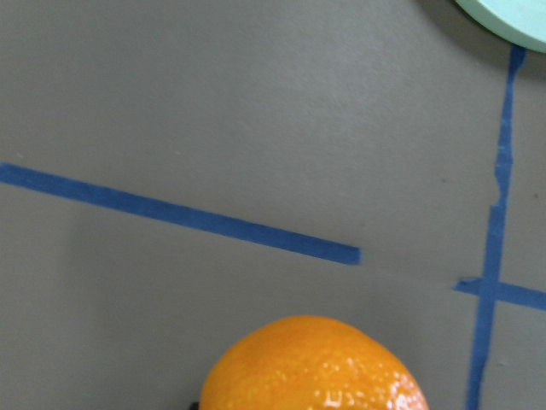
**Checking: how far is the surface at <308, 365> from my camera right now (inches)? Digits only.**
5.5

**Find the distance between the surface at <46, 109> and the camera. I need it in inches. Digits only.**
7.8

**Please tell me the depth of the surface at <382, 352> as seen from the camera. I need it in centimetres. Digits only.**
15.7

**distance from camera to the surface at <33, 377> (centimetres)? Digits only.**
18.1

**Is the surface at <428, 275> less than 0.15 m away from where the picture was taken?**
nope

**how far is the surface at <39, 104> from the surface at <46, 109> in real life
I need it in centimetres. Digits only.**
0.4

